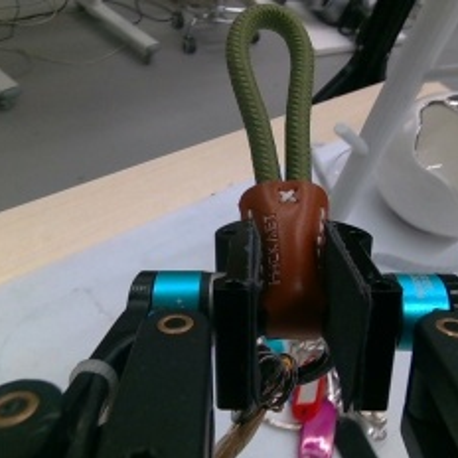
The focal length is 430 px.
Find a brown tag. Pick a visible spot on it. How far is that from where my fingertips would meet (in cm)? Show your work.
Where the fingertips would meet: at (287, 260), depth ≈ 11.2 cm
Brown tag: at (285, 204), depth ≈ 10.2 cm
Forward = object depth − fingertip depth = 10.2 − 11.2 = -1.0 cm
Right of the fingertips ≈ -0.2 cm
Down from the fingertips ≈ -1.4 cm
Distance = √(forward² + right² + down²) = √((-1.0)² + (-0.2)² + (-1.4)²) = 1.7 cm
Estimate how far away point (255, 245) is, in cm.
9.5
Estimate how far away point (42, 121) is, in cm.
131.6
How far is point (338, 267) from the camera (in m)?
0.090
